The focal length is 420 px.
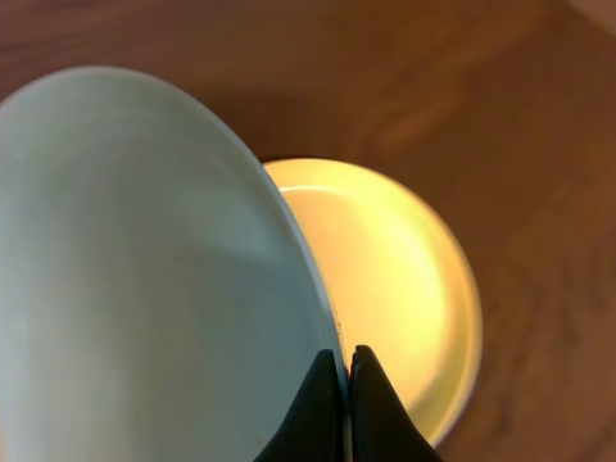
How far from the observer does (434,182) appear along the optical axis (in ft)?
1.023

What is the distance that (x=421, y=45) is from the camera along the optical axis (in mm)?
380

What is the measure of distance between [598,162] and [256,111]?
285 millimetres

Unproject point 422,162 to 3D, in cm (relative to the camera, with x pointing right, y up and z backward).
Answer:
(9.0, 5.4, -32.0)

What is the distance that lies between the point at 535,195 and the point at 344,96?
0.564 ft

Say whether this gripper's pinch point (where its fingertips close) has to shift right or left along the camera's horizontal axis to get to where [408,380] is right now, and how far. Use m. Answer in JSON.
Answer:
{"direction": "right", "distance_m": 0.055}

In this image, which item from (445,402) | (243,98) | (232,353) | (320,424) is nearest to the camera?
(320,424)

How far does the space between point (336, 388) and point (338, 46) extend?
353 mm

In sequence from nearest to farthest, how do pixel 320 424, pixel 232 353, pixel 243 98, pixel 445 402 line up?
pixel 320 424, pixel 232 353, pixel 445 402, pixel 243 98

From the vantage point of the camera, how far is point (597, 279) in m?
0.281

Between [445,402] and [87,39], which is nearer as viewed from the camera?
[445,402]

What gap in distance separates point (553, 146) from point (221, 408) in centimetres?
33.6

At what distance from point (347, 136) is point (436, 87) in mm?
101

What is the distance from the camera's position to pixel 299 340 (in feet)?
0.343

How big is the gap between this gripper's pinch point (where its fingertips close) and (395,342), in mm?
172

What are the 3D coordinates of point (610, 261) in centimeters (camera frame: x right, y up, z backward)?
(22.0, -2.2, -28.7)

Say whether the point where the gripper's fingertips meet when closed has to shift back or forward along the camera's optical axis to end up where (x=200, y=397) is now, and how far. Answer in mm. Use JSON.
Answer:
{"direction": "forward", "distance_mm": 28}

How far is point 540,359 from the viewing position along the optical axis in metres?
0.254

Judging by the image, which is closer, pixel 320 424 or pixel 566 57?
pixel 320 424

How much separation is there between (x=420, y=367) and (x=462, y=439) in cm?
4.5

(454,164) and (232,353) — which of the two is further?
(454,164)

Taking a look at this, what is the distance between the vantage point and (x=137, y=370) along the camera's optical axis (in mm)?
132

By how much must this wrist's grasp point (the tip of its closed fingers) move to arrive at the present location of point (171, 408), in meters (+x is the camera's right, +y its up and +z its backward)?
(-0.047, -0.019, -0.033)

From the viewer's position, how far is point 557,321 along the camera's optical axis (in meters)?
0.266

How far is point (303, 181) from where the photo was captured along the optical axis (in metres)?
0.294

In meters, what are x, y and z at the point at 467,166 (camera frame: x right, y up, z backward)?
(0.126, 0.051, -0.320)

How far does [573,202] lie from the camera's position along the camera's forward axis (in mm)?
309
